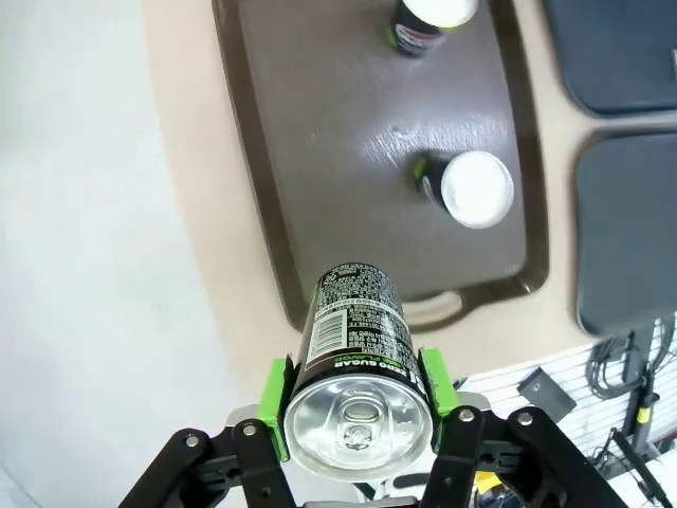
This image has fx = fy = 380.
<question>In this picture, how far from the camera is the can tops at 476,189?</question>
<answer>9.9 in.</answer>
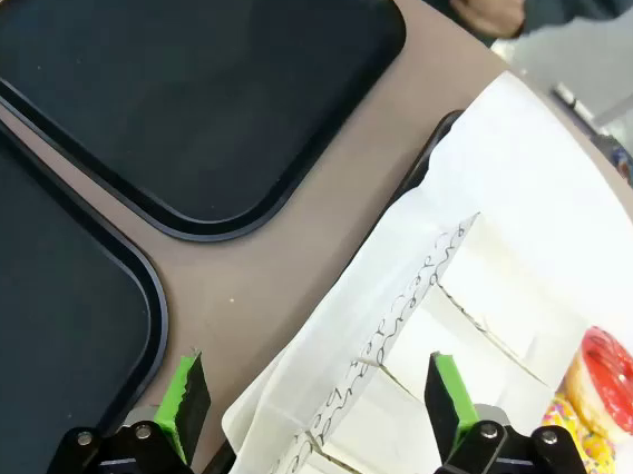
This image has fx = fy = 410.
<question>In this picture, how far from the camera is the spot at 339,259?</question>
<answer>8.9 in.</answer>
